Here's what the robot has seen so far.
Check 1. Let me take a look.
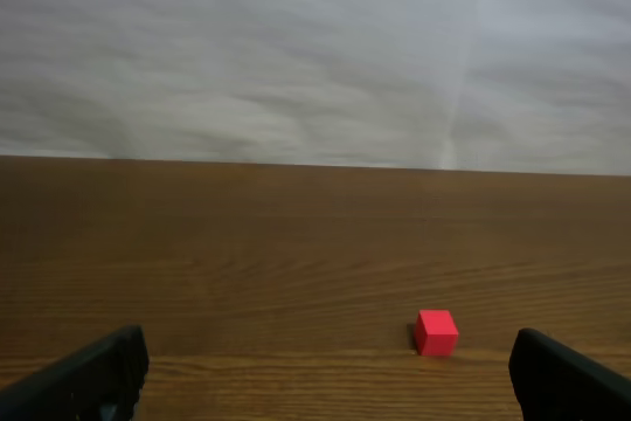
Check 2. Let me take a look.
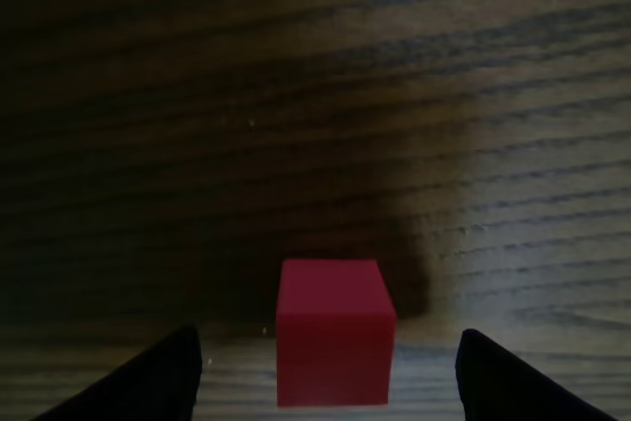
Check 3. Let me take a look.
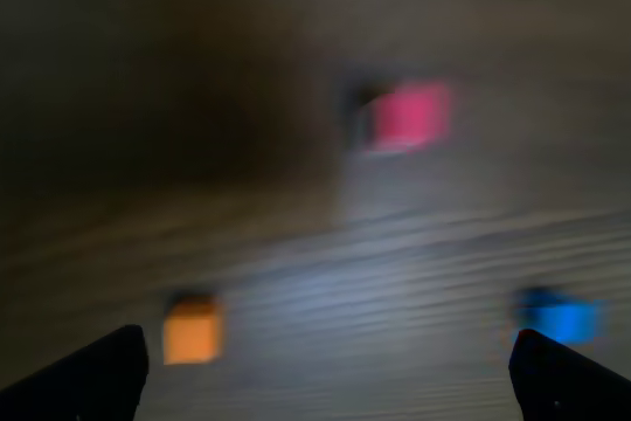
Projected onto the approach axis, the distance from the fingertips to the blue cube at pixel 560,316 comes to 0.129 m.
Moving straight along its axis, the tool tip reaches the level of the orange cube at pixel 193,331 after 0.083 m.
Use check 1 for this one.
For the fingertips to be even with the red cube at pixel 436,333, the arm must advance 0.164 m.
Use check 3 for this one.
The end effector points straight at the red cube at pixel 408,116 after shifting 0.034 m to the right and 0.032 m up.
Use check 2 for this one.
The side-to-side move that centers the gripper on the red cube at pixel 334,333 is 0.003 m to the right.
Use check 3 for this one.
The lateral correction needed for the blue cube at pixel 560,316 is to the right.
